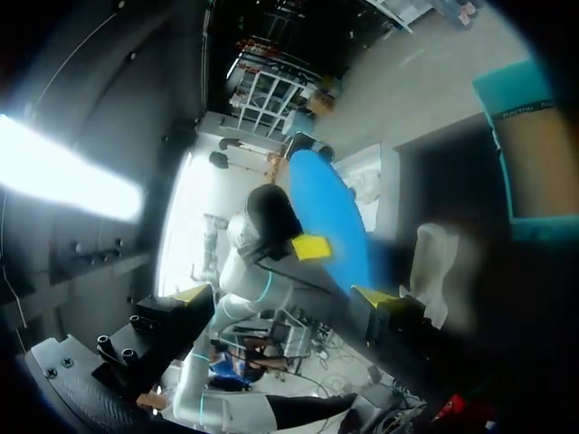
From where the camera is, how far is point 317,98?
2.704 m

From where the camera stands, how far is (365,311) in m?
0.084

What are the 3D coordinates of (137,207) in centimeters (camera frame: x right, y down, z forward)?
(-343.0, -24.8, 350.8)

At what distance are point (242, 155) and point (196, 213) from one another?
182.4cm

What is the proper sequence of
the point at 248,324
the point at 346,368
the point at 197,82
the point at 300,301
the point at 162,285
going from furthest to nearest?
the point at 162,285 → the point at 197,82 → the point at 248,324 → the point at 346,368 → the point at 300,301

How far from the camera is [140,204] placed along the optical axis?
3.646m

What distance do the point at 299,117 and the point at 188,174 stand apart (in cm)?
293.7

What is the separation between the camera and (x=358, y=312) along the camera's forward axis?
9.2 centimetres

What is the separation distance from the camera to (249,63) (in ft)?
7.545

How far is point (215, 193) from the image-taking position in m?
4.350

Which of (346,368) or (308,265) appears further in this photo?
(346,368)

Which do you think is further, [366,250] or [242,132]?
[242,132]

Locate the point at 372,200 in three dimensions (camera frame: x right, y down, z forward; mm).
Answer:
(309, -62, 615)

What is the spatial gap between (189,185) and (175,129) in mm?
1650

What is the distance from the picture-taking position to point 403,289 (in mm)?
294

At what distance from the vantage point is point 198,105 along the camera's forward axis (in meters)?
3.942

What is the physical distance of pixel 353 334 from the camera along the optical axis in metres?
0.532

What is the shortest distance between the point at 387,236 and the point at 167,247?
4.685 metres

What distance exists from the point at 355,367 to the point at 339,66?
4525 mm

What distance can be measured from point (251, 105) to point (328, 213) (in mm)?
4272

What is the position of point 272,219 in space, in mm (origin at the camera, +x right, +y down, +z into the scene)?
(-16, 2, 279)

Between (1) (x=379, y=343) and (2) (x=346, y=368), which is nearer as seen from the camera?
(1) (x=379, y=343)

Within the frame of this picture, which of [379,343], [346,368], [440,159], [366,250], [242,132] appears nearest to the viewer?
[379,343]
